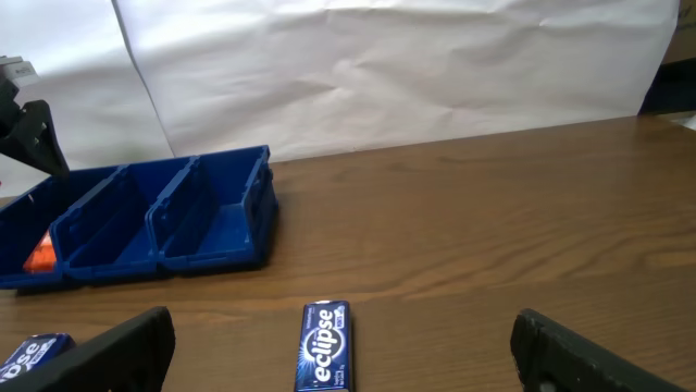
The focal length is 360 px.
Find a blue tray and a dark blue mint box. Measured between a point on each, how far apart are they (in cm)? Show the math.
Blue tray: at (146, 219), depth ≈ 35.0 cm
Dark blue mint box: at (324, 358), depth ≈ 25.7 cm
Gap in the image plane ≈ 20.5 cm
Depth gap = 35.0 − 25.7 = 9.3 cm
Straight-line distance = √(gap in the image plane² + depth gap²) = √(20.5² + 9.3²) = 22.5 cm
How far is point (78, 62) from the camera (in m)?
0.528
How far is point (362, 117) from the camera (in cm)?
59.3
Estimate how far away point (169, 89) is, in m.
0.555
